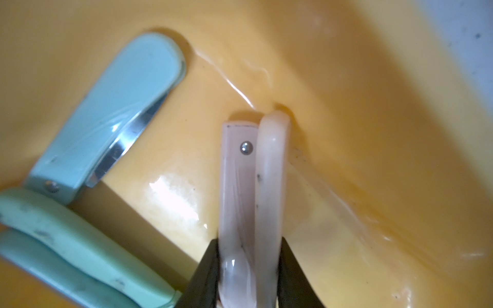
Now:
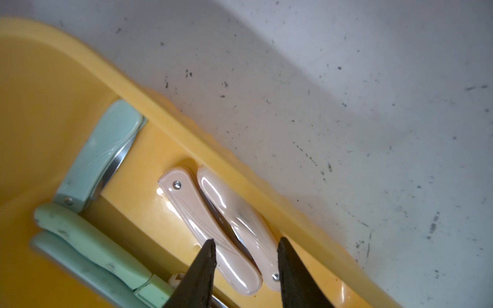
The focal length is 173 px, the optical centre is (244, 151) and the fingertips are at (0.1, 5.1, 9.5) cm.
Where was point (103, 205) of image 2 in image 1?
[104, 195]
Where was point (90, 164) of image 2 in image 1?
[89, 135]
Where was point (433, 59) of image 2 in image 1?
out of view
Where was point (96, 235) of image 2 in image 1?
[96, 238]
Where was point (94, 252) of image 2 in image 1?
[94, 263]
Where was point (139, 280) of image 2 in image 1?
[158, 301]
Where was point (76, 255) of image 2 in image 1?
[65, 267]
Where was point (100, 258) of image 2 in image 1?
[102, 272]
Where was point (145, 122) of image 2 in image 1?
[183, 75]
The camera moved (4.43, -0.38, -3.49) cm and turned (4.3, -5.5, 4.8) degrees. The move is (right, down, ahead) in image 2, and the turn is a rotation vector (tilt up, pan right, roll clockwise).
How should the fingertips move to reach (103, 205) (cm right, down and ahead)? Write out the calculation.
In image 1: (104, 195)
Lens distortion: small
Without the rotation = (104, 195) rotated by (-4.3, 5.5, -4.8) degrees = (131, 216)
Parallax in x = 131 - 103 = 28 px
Pixels from centre = 131 - 244 = -113 px
Depth = (focal length · move right - pixels from centre · move ahead) / parallax = (173 · 4.43 - (-113) · (-3.49)) / 28 = (766.39 - 394.37) / 28 = 372.02 / 28 = 13.3 cm
Right of the camera ≈ -10.9 cm
Down from the camera ≈ 3.9 cm
From the fingertips = (right, down, depth) - fingertips = (-10.9, 3.9, 13.3) - (0.1, 5.1, 9.5) = (-11.0, -1.2, 3.8) cm
Between the fingers? no
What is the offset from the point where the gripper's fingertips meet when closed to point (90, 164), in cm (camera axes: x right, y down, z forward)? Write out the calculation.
In image 1: (89, 135)
Lens distortion: small
Without the rotation = (89, 135) rotated by (-4.3, 5.5, -4.8) degrees = (117, 160)
Parallax in x = 117 - 90 = 27 px
Pixels from centre = 117 - 244 = -127 px
Depth = (focal length · move right - pixels from centre · move ahead) / parallax = (173 · 4.43 - (-127) · (-3.49)) / 27 = (766.39 - 443.23) / 27 = 323.16 / 27 = 12.0 cm
Right of the camera = (x - centre x) · depth / focal length = (90 - 244) · 12.0 / 173 = -10.7 cm
Down from the camera = (y - centre y) · depth / focal length = (164 - 151) · 12.0 / 173 = 0.9 cm
From the fingertips = (right, down, depth) - fingertips = (-10.7, 0.9, 12.0) - (0.1, 5.1, 9.5) = (-10.8, -4.2, 2.5) cm
Between the fingers? no
